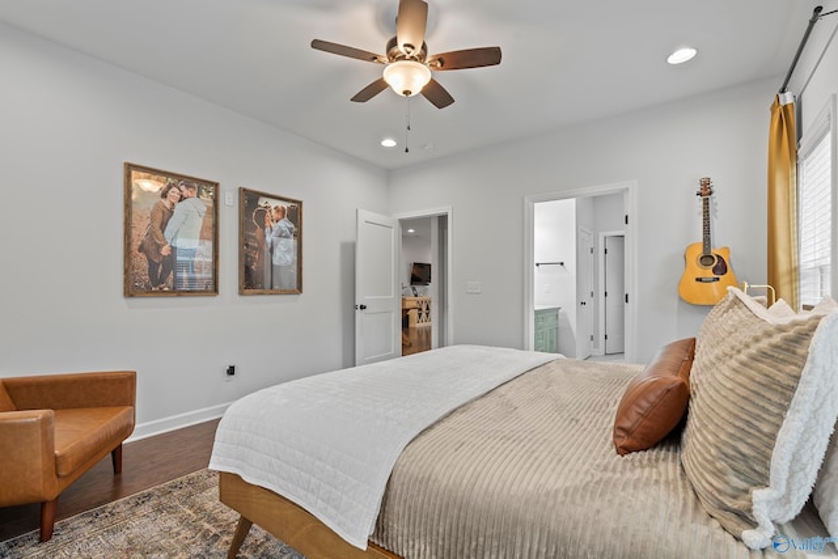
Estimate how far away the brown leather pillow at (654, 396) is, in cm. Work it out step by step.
Opposite edges: (694, 351), (612, 439)
Physical size ≈ 32.5 cm
Apparent size = √((694 − 612)² + (439 − 351)²) = 120 px
Focal length ≈ 400 px
Depth = focal length × physical size / apparent size = 400 × 32.5 / 120 = 108.3 cm
